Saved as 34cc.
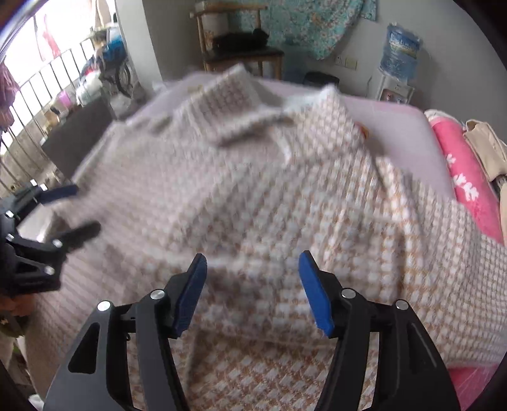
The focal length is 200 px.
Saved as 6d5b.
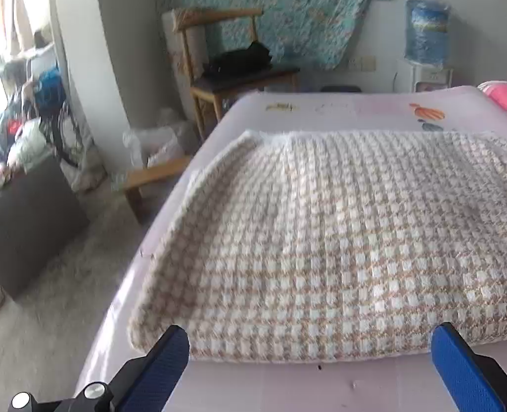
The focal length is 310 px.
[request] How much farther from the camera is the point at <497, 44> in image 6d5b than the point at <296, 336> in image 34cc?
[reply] 116.2 centimeters
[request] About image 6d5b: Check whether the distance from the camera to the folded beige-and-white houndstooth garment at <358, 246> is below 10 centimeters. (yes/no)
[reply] no
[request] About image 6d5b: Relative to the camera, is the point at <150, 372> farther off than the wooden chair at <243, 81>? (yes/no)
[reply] no
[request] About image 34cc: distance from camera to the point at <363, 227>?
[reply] 14.9 centimeters
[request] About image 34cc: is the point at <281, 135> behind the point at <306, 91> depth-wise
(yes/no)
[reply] no
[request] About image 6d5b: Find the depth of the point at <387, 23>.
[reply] 142.7 centimeters
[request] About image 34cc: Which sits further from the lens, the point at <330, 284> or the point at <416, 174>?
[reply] the point at <416, 174>
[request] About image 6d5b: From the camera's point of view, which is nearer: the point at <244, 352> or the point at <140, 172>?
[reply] the point at <244, 352>
